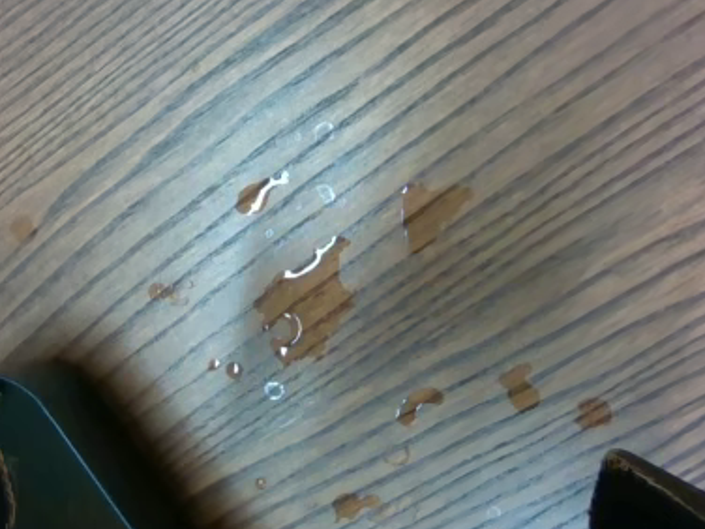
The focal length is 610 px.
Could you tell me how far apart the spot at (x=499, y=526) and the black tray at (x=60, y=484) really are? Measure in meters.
About 0.162 m.
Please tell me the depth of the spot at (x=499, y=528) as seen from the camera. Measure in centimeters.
About 22.1 cm.
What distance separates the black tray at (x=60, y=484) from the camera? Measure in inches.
About 8.7 in.
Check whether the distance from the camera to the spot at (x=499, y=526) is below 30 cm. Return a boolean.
True
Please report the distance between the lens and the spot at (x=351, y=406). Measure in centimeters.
About 21.7 cm.
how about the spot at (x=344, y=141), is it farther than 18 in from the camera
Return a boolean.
False
